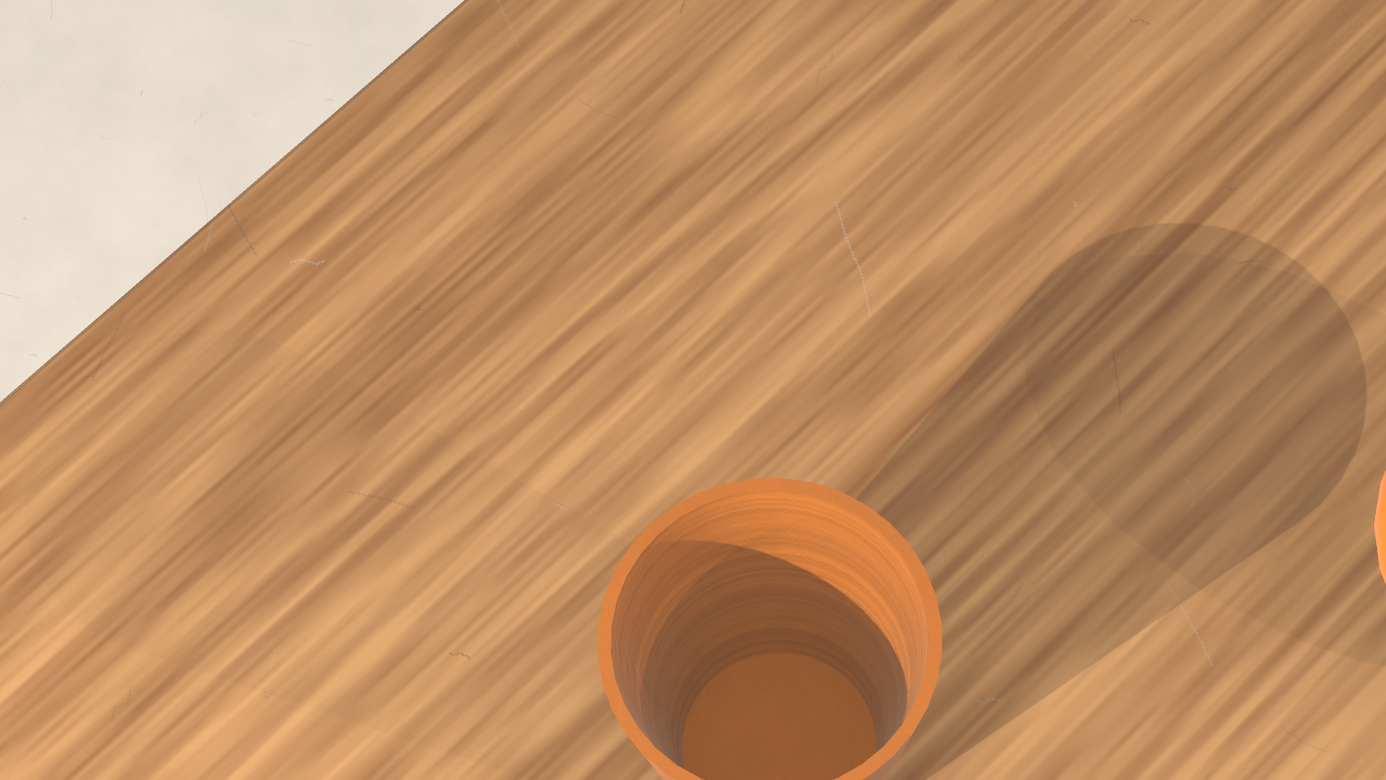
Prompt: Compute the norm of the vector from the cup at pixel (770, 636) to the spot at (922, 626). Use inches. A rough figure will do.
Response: 3 inches

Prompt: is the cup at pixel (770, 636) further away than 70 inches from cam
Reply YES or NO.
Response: NO

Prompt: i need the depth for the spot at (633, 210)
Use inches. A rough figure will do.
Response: 34 inches

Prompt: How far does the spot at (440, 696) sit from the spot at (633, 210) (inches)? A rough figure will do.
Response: 6 inches

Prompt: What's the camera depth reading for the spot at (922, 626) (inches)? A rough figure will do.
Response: 29 inches

